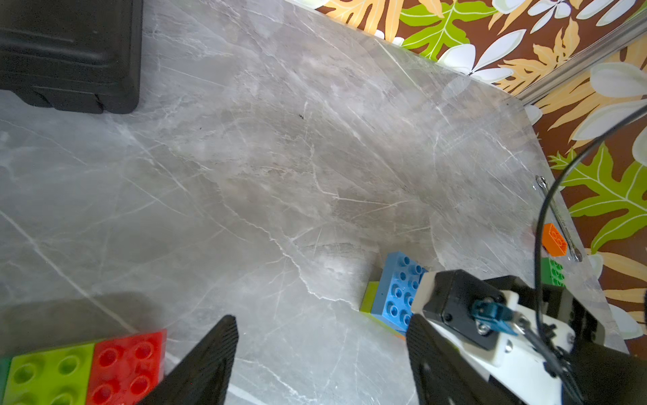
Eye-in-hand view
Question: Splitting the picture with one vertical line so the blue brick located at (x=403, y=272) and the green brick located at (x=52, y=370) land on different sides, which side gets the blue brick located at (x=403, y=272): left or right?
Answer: right

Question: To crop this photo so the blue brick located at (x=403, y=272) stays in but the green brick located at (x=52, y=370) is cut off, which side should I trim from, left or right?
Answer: left

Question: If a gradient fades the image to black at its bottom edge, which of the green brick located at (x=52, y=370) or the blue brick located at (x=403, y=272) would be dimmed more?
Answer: the green brick

